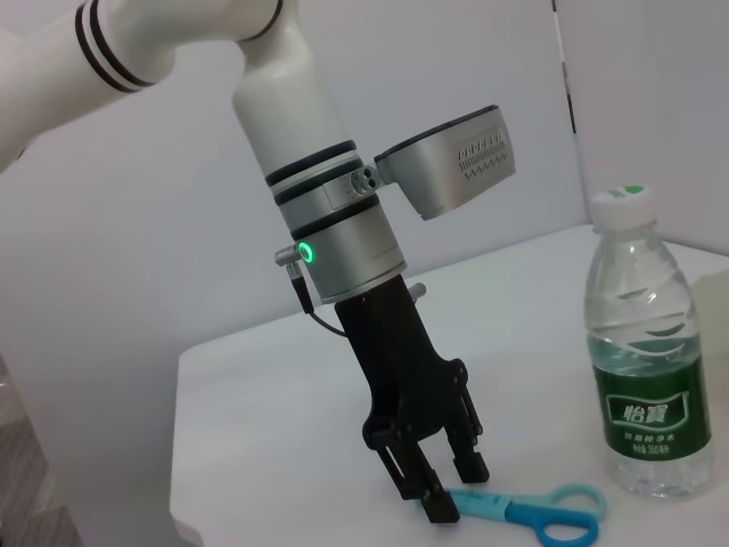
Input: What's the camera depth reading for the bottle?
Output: 379 mm
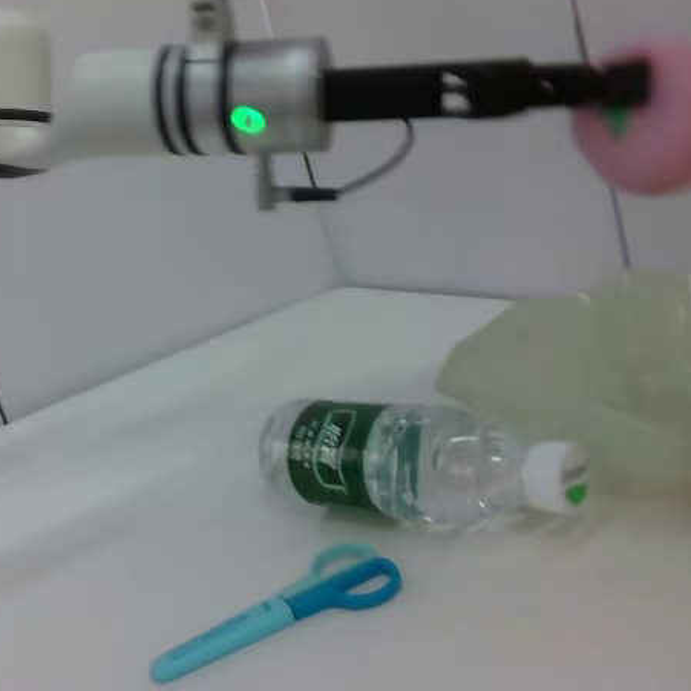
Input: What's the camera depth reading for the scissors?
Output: 441 mm
